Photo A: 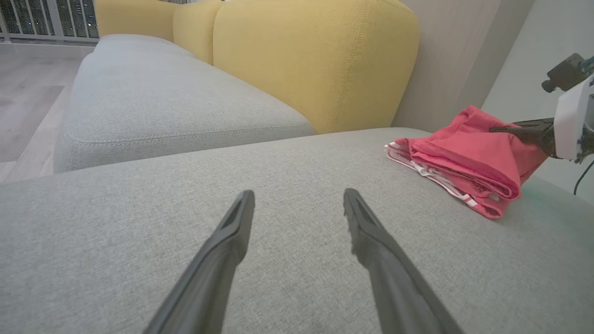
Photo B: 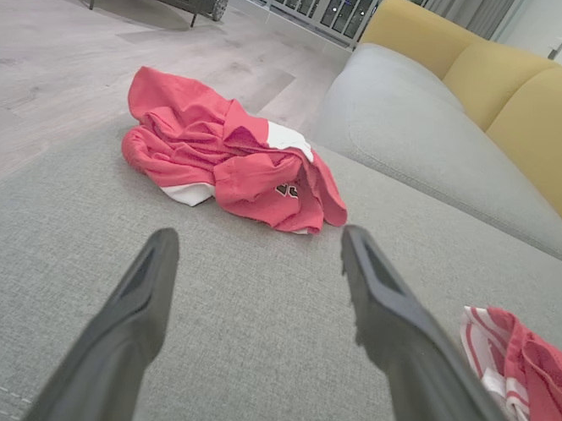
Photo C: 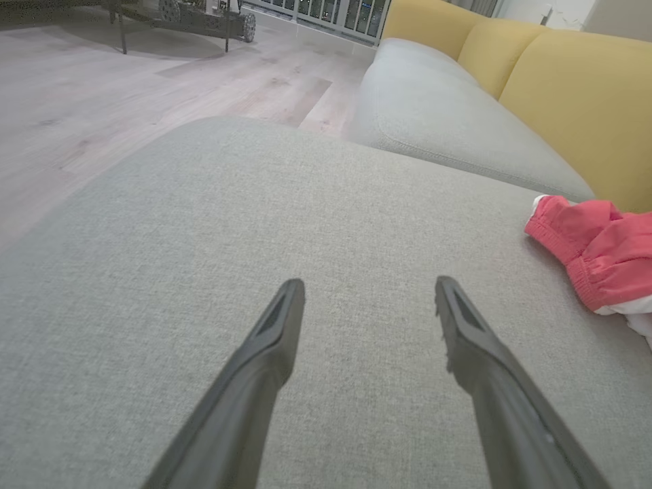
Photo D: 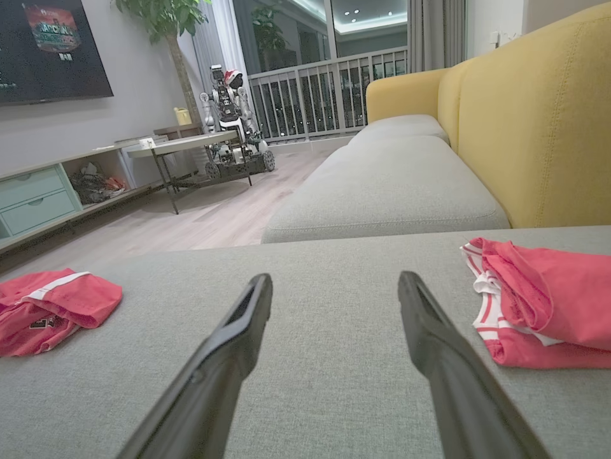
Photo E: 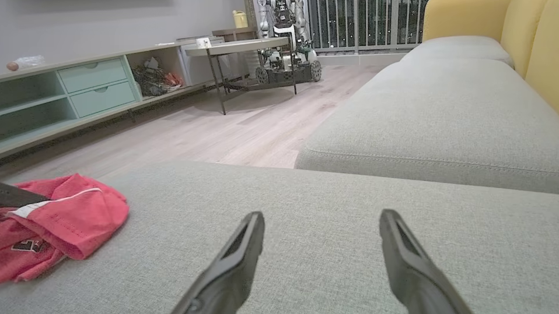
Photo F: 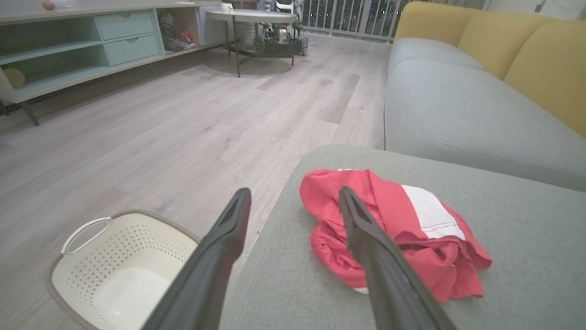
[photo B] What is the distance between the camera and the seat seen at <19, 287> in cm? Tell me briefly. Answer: 21.7 centimeters.
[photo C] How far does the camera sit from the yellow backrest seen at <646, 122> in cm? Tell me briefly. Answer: Roughly 64.4 centimeters from the viewpoint.
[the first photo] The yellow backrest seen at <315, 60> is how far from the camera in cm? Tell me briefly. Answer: Approximately 65.3 centimeters.
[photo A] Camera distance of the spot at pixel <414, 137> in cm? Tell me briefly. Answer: It's roughly 53.1 centimeters from the lens.
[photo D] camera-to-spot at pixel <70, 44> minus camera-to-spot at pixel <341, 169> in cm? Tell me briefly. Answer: Approximately 142.1 centimeters.
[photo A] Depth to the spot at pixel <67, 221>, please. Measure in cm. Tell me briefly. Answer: Roughly 16.2 centimeters.
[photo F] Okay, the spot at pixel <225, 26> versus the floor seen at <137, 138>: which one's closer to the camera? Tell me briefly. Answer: Going with the floor seen at <137, 138>.
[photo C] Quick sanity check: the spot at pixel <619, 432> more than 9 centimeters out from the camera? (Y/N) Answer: Y
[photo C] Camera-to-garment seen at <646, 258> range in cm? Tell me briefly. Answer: Around 20.8 centimeters.
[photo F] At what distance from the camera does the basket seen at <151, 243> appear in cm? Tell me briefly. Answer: The basket seen at <151, 243> sits about 61.6 centimeters away.
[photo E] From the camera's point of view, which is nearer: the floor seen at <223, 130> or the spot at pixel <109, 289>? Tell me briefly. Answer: The spot at pixel <109, 289>, I think.
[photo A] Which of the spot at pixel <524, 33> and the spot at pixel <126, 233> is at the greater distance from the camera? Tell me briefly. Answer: The spot at pixel <524, 33>.
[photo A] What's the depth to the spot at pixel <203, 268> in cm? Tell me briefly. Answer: Its depth is about 6.5 centimeters.
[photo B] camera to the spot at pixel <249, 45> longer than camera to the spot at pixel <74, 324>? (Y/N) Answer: Y
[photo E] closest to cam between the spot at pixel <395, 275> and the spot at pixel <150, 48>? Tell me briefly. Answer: It's the spot at pixel <395, 275>.
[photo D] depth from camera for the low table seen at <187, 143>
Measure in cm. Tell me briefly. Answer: The low table seen at <187, 143> sits about 234.3 centimeters away.
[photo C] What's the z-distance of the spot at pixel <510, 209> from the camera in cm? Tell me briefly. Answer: 38.2 centimeters.
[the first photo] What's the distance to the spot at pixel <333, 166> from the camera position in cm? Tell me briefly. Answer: I'd say 29.9 centimeters.
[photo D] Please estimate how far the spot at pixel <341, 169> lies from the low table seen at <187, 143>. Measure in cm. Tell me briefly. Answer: I'd say 164.8 centimeters.
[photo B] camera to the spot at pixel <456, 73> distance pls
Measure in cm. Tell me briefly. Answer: The camera is 261.9 centimeters from the spot at pixel <456, 73>.
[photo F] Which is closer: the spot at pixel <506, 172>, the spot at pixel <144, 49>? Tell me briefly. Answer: Closer: the spot at pixel <506, 172>
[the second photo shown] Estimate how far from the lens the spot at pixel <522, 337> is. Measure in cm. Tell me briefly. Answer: Close to 28.8 centimeters.
